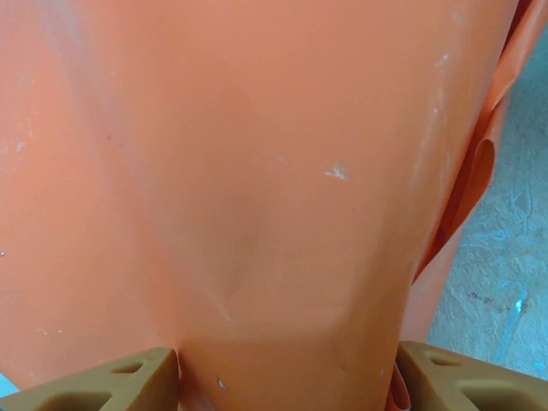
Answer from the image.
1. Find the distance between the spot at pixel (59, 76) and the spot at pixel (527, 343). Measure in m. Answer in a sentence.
The direct distance between the spot at pixel (59, 76) and the spot at pixel (527, 343) works out to 0.167 meters.
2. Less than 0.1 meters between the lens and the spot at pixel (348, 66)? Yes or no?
yes
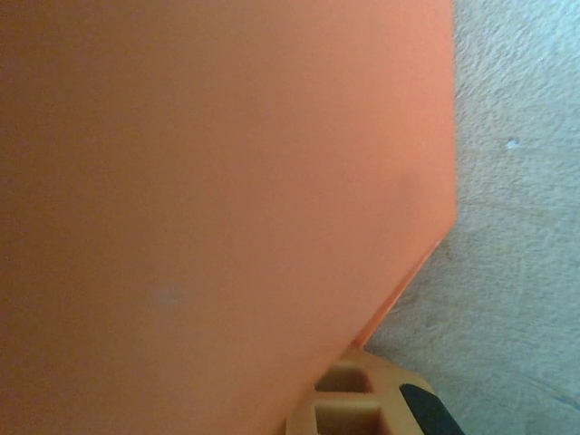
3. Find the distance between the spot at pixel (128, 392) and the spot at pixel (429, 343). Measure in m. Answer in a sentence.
The direct distance between the spot at pixel (128, 392) and the spot at pixel (429, 343) works out to 0.056 meters.
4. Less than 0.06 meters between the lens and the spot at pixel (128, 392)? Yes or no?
yes
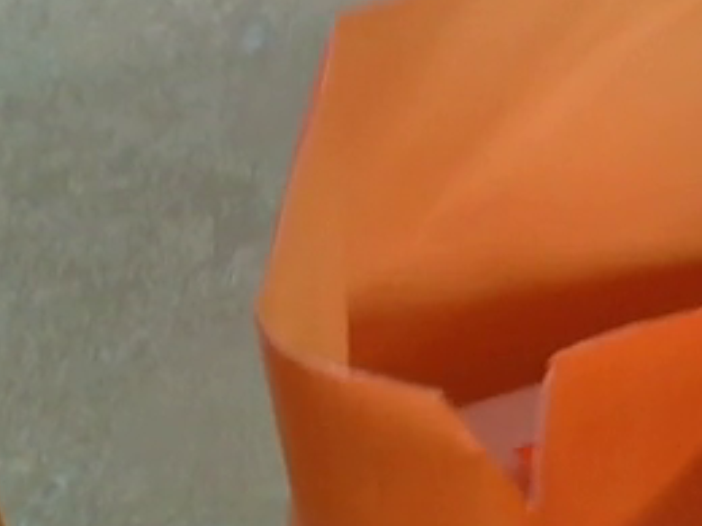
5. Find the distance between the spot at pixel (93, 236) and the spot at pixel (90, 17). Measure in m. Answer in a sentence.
The direct distance between the spot at pixel (93, 236) and the spot at pixel (90, 17) works out to 0.095 meters.
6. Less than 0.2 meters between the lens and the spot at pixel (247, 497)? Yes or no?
no
